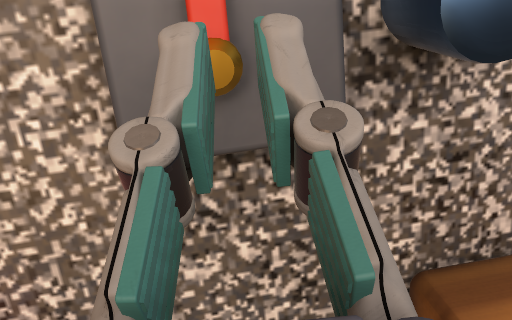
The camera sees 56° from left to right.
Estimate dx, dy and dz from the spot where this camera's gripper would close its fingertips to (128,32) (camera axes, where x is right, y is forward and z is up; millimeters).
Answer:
(-54, 91, 38)

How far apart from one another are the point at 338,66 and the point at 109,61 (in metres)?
0.113

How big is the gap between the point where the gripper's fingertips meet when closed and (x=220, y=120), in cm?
11.4

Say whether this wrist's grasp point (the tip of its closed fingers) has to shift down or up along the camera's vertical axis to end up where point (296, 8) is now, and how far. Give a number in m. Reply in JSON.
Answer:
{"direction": "up", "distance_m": 0.052}

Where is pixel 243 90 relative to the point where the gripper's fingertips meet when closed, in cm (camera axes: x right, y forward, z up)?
(-0.1, 10.9, 1.4)

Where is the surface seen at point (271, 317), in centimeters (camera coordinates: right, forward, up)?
(1.0, 31.2, -10.1)

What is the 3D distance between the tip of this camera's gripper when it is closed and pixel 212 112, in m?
0.010

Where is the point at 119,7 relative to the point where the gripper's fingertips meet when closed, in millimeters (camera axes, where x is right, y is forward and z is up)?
(-57, 87, 49)

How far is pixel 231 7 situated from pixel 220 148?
7.0 cm

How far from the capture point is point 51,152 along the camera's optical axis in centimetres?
25.4

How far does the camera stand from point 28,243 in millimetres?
269

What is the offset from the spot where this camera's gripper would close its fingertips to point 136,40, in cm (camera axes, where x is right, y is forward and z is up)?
(-5.0, 9.3, 3.5)

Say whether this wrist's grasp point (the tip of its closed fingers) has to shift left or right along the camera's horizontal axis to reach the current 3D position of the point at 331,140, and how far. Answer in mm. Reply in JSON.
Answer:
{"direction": "right", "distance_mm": 21}

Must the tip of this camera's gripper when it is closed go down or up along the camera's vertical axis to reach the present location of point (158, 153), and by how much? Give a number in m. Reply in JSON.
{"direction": "down", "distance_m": 0.020}

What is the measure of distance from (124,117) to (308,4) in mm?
105

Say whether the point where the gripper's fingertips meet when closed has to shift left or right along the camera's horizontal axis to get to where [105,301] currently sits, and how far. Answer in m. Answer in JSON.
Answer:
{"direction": "left", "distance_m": 0.020}

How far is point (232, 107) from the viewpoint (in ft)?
0.808

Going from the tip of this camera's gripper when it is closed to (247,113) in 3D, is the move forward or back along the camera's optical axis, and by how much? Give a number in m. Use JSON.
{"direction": "forward", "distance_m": 0.114}

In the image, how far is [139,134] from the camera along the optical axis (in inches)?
4.04

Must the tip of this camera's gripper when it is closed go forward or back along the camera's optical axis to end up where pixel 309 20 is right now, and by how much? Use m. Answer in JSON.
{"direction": "forward", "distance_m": 0.103}
